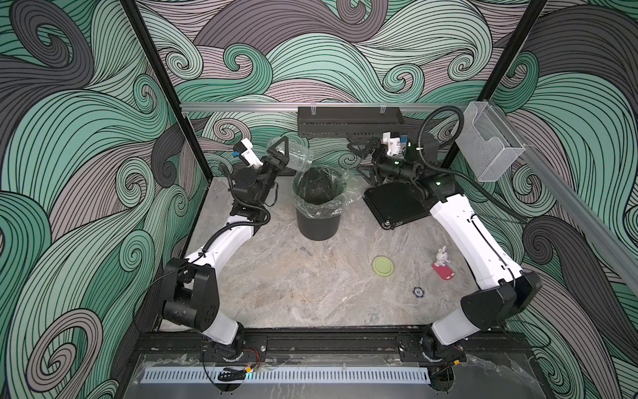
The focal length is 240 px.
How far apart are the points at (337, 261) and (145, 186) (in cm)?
73.1
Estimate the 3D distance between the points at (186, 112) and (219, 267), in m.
0.77
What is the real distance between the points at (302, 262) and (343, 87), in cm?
69.2
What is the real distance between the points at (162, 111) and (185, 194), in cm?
34.7
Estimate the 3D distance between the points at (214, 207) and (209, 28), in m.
0.69
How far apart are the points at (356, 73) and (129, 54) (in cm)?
73.6
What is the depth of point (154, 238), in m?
0.86
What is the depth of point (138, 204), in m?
0.78
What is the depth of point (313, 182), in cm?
98.1
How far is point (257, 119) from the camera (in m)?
1.04
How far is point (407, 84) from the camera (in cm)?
92.3
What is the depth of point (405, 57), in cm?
85.2
